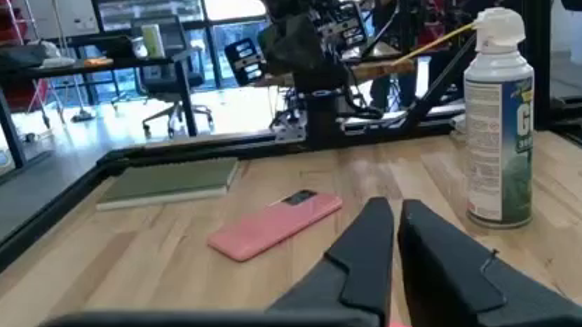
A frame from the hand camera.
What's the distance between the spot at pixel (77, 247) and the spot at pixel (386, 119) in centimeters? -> 47.2cm
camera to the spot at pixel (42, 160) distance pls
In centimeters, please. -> 412.3cm
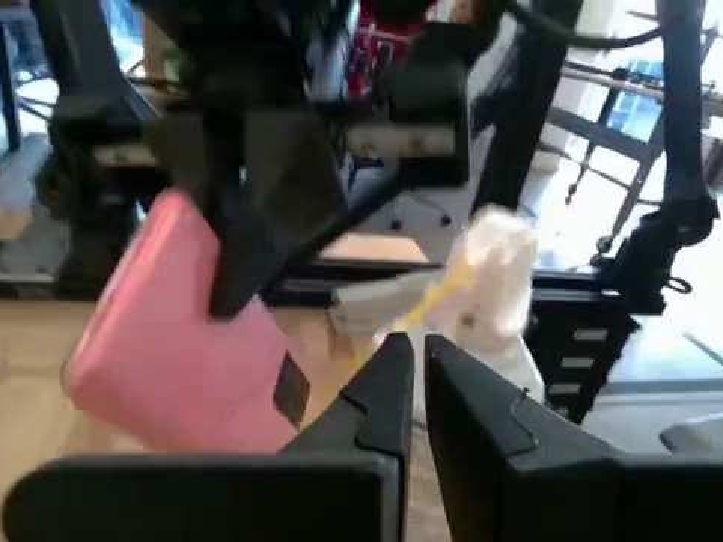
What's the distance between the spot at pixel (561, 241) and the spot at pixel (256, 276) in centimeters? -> 327.5cm
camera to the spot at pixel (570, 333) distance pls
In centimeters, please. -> 57.5cm
